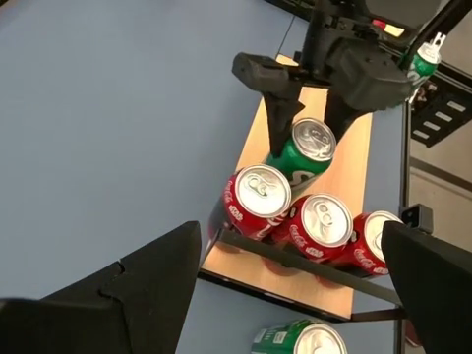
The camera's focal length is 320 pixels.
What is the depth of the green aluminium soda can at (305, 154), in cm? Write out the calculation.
Physical size ~ 4.8 cm
Edge pixels: (290, 138), (321, 172)
Size in pixels = sqrt((321 - 290)**2 + (172 - 138)**2) = 46 px
Depth = focal length * physical size / size in pixels = 320 * 4.8 / 46 = 33.4 cm
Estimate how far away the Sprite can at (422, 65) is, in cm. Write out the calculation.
Physical size ~ 4.9 cm
Edge pixels: (412, 58), (433, 72)
Size in pixels = sqrt((433 - 412)**2 + (72 - 58)**2) = 25 px
Depth = focal length * physical size / size in pixels = 320 * 4.9 / 25 = 62.7 cm
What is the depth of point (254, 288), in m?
0.38
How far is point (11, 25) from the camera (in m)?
0.47
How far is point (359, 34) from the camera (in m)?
0.27
